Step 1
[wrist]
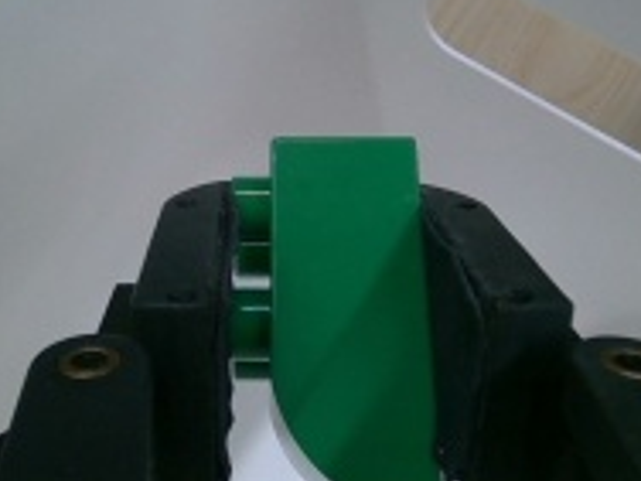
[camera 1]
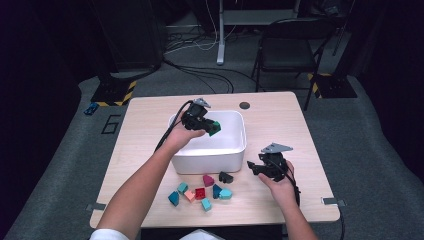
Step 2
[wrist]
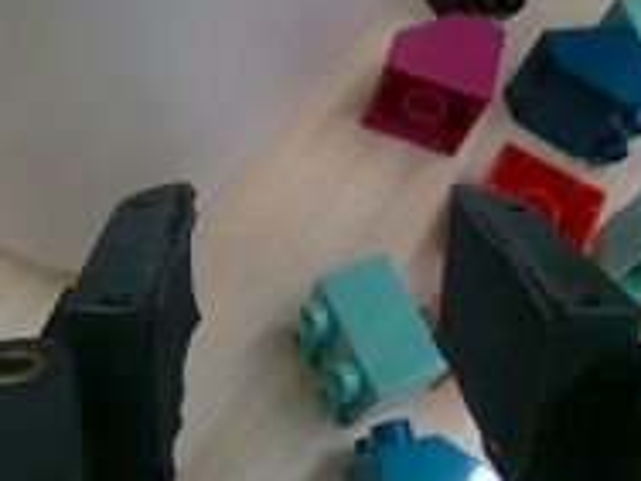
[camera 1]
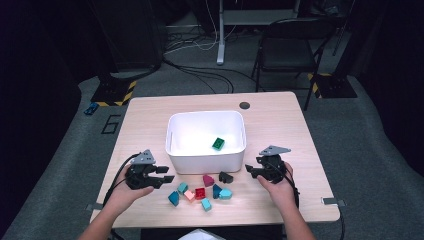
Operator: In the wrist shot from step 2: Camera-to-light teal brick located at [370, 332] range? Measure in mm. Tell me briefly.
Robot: Somewhere near 173mm.
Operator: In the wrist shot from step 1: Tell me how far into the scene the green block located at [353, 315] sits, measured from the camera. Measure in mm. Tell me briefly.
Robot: 96mm from the camera.
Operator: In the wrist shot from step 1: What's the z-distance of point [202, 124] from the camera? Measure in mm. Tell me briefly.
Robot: The camera is 210mm from point [202, 124].
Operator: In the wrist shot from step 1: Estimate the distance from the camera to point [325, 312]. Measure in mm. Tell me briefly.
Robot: Close to 96mm.
